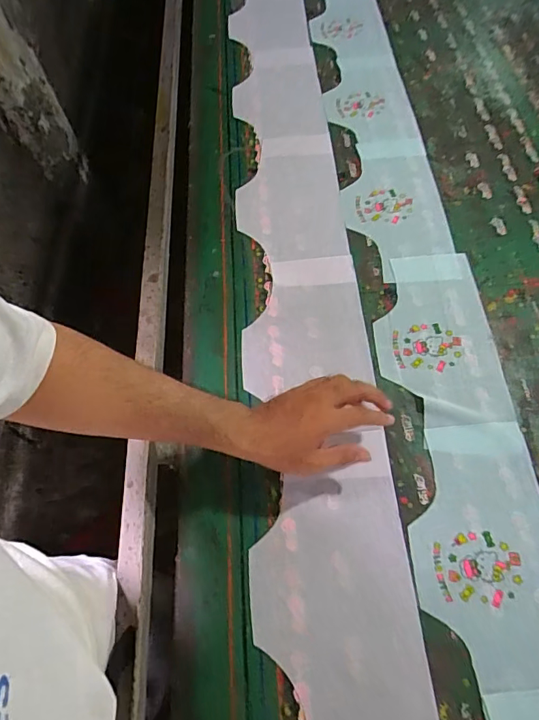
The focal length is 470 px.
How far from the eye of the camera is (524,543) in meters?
0.507

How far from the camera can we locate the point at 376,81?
929 millimetres

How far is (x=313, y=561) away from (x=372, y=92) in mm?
862

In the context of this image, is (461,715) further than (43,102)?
No

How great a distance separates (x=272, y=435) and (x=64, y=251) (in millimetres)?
1242

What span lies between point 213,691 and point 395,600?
20.1 centimetres

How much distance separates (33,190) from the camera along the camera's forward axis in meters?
1.379

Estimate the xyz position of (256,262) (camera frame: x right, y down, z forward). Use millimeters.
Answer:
(-21, -150, 715)

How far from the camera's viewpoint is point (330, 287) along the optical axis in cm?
67.5

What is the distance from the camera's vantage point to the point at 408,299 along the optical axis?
2.174 feet

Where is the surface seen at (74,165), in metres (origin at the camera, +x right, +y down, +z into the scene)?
(-0.623, -0.621, 1.489)

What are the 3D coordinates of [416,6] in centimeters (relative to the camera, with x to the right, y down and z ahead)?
(34.3, -82.3, 108.7)

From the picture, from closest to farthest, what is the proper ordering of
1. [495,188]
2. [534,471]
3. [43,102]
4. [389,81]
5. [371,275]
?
[534,471]
[371,275]
[495,188]
[389,81]
[43,102]

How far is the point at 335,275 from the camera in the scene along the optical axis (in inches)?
26.97

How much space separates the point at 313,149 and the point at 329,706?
0.815 meters

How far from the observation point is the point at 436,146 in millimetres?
828

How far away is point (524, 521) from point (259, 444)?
1.017ft

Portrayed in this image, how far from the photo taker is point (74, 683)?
1.064 feet

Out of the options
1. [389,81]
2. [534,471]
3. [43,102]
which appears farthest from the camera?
[43,102]

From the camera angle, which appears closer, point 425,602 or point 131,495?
point 425,602

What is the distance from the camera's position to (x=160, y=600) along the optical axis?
2.004 ft

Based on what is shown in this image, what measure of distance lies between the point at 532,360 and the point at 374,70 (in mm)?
700
